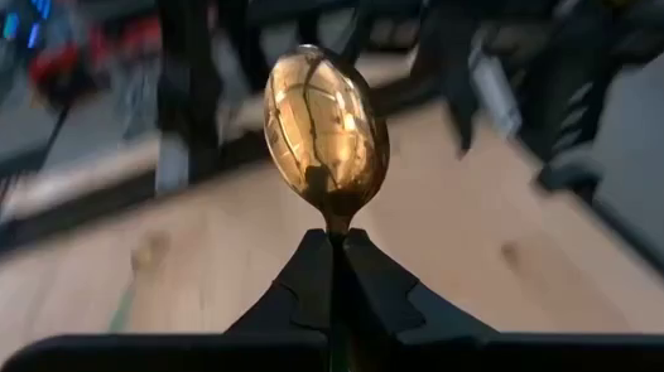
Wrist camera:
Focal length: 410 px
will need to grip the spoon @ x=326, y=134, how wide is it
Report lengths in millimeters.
roughly 28 millimeters
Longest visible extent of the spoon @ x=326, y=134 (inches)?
roughly 1.7 inches
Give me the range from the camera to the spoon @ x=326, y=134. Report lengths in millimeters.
roughly 99 millimeters
